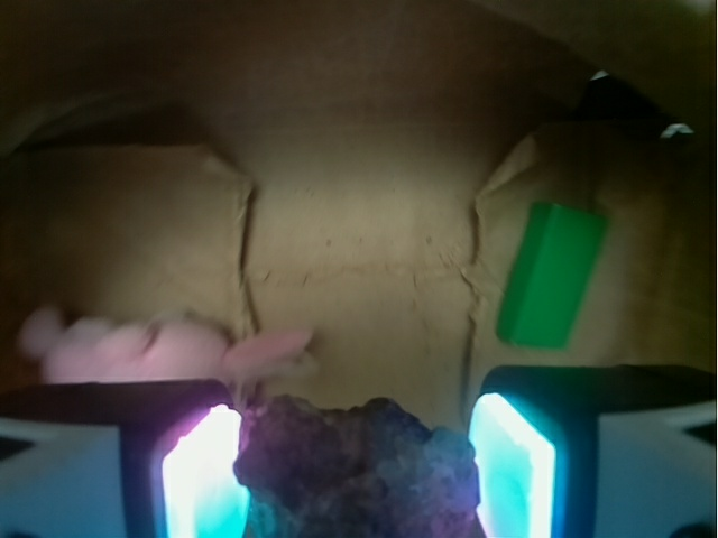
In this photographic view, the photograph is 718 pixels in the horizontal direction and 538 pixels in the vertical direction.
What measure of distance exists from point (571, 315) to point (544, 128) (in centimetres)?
8.0

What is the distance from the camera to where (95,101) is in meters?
0.135

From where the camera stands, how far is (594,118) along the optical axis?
14.6cm

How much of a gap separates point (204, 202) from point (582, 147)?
16.0 cm

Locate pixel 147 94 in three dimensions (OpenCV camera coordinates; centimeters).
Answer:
(-7.4, -6.9, 13.6)

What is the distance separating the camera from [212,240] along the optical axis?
0.153 meters

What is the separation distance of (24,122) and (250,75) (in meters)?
0.092

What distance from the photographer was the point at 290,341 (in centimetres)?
15.6

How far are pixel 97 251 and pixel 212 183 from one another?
0.182ft

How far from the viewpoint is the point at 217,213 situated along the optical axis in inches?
5.99

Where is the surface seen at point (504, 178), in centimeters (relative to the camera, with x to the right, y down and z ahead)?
(6.8, -4.0, 15.2)

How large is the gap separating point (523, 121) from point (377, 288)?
92 mm

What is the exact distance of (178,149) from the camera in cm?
14.8

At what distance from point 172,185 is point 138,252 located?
0.031 m

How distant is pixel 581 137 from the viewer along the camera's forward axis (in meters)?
0.149

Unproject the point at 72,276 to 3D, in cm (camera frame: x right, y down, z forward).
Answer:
(-11.1, 0.1, 14.7)

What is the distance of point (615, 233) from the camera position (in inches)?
5.93

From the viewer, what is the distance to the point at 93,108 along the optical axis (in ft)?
0.449
